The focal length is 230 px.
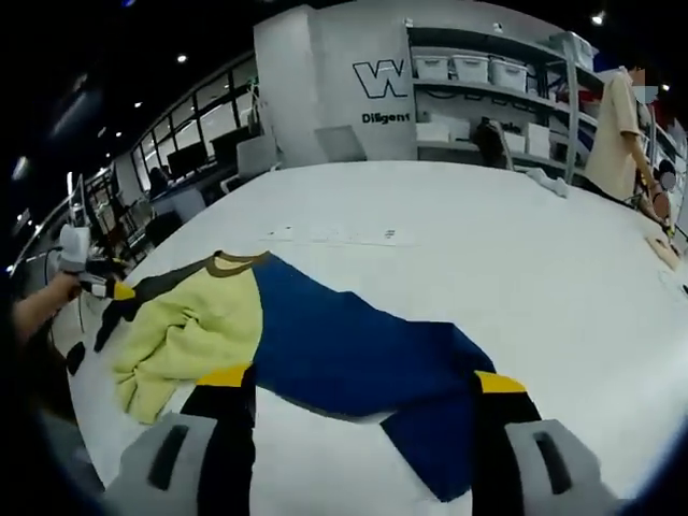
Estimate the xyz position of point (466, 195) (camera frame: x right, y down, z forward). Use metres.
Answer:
(0.264, -0.181, 0.485)

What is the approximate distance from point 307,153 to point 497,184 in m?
2.123

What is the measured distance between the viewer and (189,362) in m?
0.180

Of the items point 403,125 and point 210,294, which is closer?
point 210,294

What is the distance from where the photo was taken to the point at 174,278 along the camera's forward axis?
0.344m

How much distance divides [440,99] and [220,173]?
2341mm

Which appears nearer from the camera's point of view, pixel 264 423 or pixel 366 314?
pixel 264 423

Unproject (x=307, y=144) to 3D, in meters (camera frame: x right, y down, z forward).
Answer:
(-0.523, -1.332, 2.110)

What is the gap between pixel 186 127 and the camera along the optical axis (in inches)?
107.97

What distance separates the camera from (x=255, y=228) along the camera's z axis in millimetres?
463

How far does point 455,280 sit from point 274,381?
23.5 centimetres

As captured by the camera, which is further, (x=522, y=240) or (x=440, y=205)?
(x=440, y=205)

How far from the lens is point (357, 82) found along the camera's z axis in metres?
1.819

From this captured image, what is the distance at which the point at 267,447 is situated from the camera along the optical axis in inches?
5.25

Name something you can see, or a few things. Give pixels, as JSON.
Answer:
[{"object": "shelves", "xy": [473, 89]}]

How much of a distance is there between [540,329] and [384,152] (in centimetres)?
247.2

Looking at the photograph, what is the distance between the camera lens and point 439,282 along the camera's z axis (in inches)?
10.55

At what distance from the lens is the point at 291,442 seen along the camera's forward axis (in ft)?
0.455
